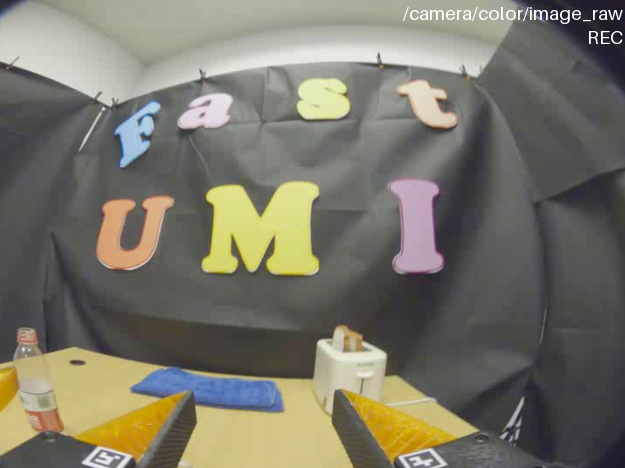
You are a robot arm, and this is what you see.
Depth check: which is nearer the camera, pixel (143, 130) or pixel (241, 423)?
pixel (241, 423)
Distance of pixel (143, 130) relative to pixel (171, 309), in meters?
0.956 m
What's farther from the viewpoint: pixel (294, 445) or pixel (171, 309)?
pixel (171, 309)
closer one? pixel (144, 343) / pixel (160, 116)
pixel (144, 343)
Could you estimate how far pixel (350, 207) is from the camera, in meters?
0.824 m
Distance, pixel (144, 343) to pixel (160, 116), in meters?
1.134 m
